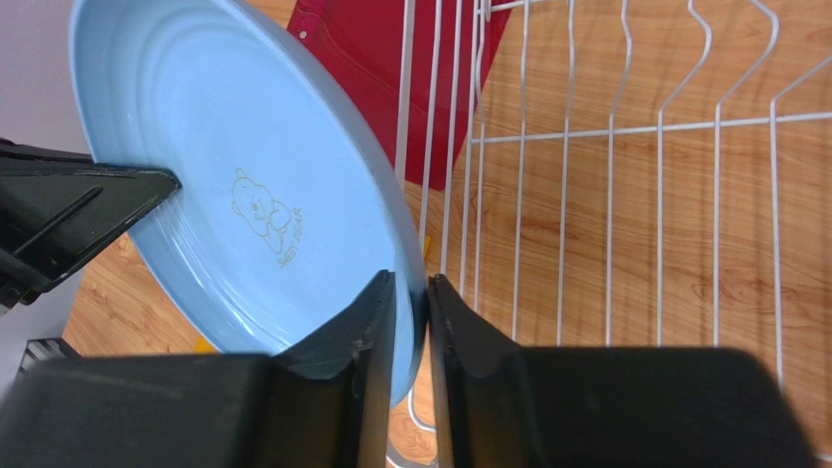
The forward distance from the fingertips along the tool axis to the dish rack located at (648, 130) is 16.3 cm.
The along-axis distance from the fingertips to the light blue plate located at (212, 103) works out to 7.1 cm.
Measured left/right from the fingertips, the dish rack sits 17.0 cm right.
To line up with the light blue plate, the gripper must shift left.
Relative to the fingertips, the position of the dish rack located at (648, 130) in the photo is higher.
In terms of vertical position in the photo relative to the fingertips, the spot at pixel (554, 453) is further down.
